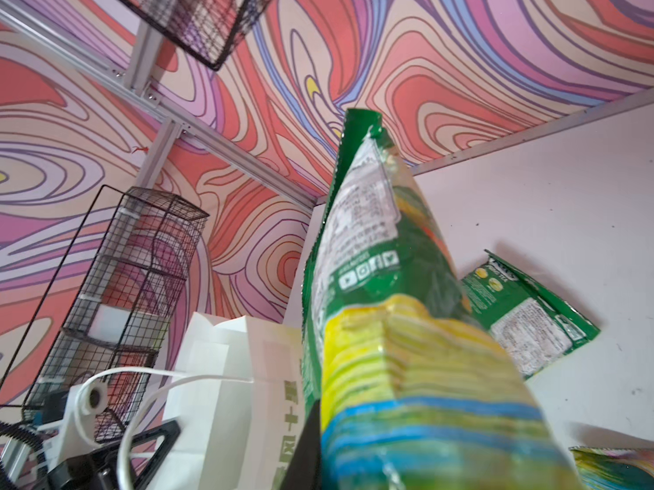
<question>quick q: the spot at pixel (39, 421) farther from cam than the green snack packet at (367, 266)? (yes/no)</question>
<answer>Yes</answer>
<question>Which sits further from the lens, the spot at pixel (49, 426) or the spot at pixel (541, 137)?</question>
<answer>The spot at pixel (541, 137)</answer>
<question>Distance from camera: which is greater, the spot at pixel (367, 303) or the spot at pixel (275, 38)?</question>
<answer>The spot at pixel (275, 38)</answer>
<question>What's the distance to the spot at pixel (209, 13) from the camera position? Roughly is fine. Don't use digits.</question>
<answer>Seventeen inches</answer>
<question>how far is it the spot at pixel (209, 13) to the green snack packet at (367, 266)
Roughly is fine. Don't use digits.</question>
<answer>Twenty inches</answer>
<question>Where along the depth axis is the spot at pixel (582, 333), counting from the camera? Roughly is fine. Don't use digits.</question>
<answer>Eleven inches</answer>
